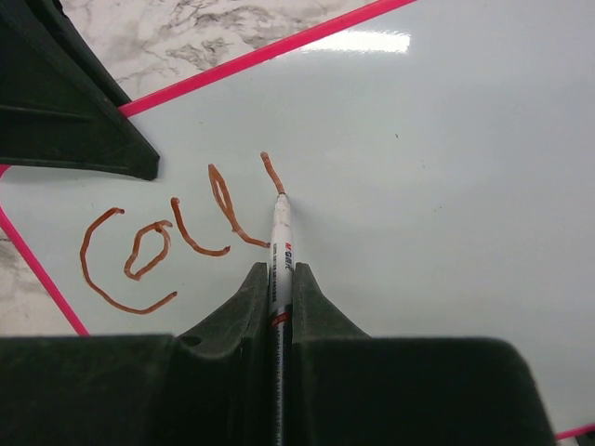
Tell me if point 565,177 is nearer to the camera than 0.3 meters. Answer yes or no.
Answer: yes
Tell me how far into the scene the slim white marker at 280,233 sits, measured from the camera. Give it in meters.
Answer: 0.155 meters
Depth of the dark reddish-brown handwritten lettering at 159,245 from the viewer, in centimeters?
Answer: 19.0 centimeters
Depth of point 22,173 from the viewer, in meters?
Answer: 0.175 meters
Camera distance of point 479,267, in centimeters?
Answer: 19.7 centimeters
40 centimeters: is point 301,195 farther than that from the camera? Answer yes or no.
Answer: no
